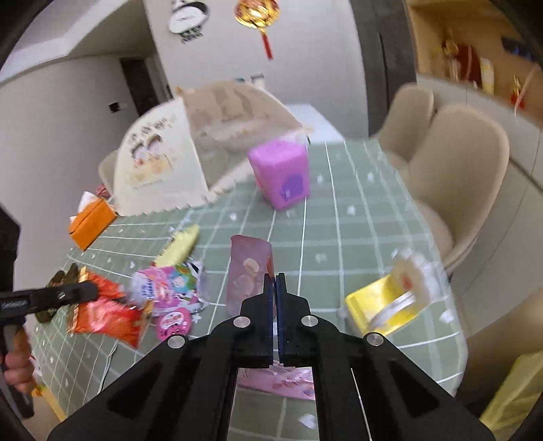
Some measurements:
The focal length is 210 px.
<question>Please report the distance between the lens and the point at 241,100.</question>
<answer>57.4cm</answer>
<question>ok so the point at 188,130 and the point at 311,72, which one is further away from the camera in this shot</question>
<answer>The point at 311,72</answer>
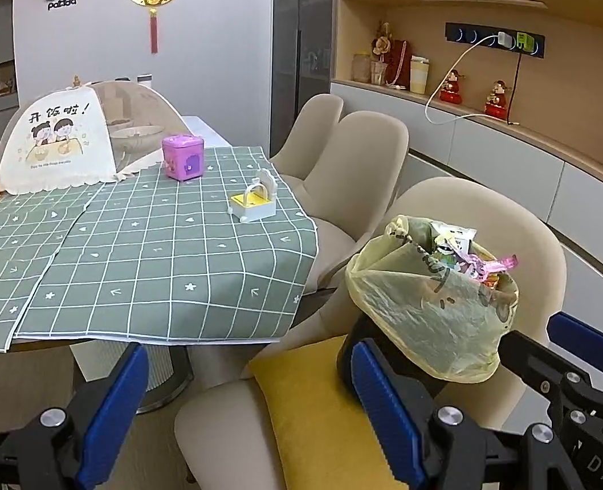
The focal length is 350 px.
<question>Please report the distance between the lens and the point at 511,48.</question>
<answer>95.0cm</answer>
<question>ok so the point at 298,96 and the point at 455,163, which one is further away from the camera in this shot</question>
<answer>The point at 298,96</answer>
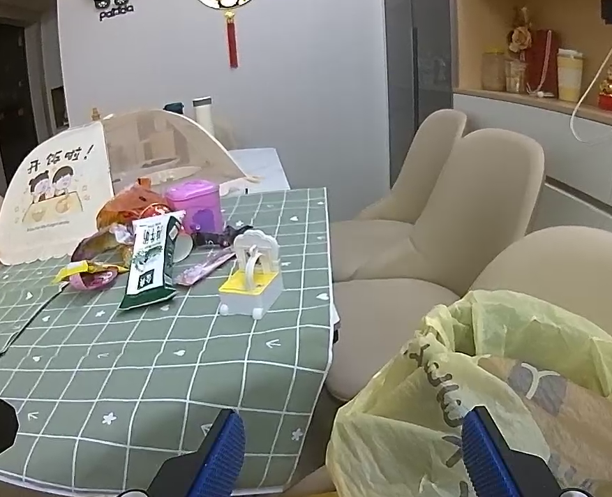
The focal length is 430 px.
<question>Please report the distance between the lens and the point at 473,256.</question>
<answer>103.8cm</answer>
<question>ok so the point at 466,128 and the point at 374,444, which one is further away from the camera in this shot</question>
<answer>The point at 466,128</answer>
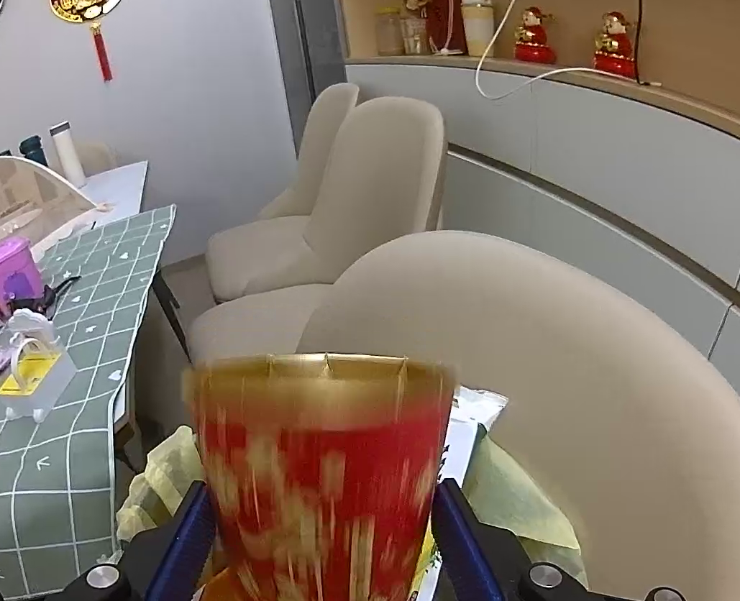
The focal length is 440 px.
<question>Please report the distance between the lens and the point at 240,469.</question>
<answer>8.6cm</answer>
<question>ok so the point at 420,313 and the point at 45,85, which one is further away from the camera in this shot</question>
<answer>The point at 45,85</answer>
